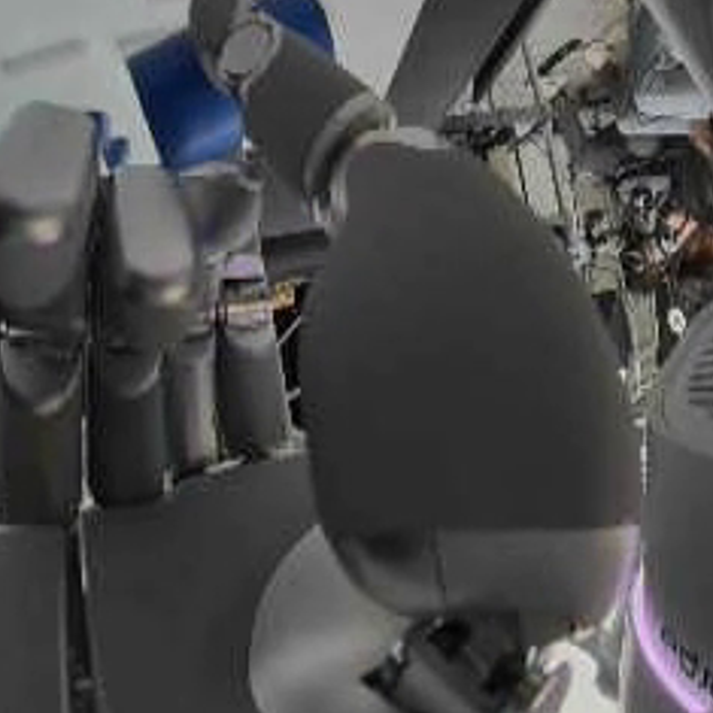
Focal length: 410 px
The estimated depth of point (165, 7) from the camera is 13.7 centimetres.
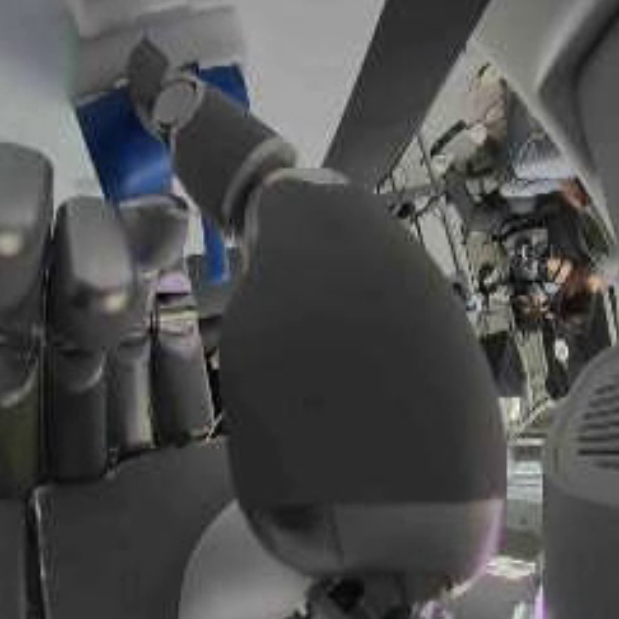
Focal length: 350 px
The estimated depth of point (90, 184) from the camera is 16.3 centimetres.
